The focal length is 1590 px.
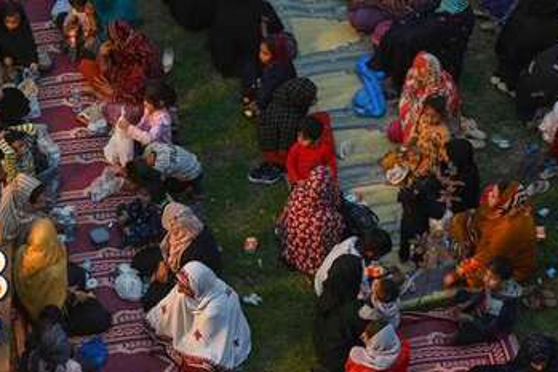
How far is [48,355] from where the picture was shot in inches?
474

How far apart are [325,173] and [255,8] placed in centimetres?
265

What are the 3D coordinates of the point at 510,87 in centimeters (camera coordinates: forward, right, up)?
(1582, 227, 97)

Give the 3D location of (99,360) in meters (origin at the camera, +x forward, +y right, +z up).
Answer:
(13.22, -1.49, -1.45)

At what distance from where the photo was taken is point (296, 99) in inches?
570

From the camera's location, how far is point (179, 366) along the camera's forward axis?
13.2 metres

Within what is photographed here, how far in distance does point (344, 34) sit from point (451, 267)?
11.2ft

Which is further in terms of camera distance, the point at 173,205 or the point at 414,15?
the point at 414,15

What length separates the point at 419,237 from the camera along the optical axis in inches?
553

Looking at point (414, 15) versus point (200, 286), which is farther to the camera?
point (414, 15)

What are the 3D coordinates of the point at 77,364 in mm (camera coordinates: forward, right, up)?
(12183, -1550, -1378)

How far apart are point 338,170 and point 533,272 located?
7.00 feet

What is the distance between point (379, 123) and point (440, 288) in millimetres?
2258

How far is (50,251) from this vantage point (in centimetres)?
1267

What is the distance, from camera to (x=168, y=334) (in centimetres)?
1319

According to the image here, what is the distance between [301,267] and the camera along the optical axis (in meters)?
13.9

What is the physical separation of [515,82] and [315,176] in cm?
316

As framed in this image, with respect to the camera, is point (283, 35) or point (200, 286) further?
point (283, 35)

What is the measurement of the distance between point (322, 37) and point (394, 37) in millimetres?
1137

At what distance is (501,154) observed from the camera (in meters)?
15.3

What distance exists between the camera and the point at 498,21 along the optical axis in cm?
1650
